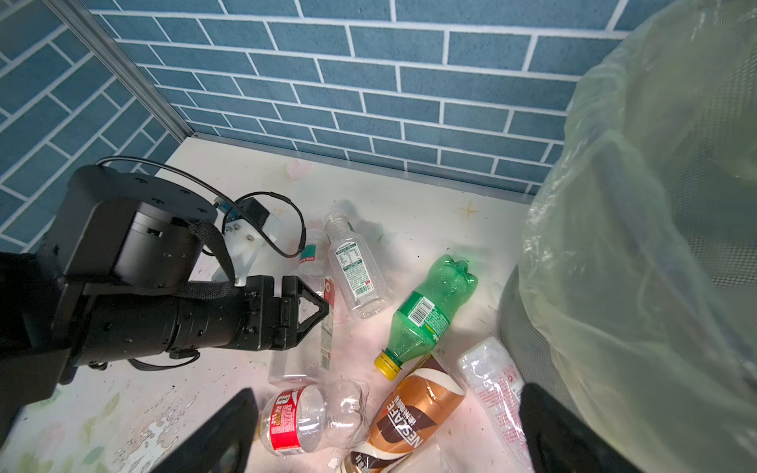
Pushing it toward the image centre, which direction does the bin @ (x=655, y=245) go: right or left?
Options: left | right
left
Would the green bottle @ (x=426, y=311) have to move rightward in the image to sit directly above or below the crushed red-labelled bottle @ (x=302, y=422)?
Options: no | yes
no
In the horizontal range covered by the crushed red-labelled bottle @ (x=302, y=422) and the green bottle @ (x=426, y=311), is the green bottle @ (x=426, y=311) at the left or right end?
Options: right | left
right
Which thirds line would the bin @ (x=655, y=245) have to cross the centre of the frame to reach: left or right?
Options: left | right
left
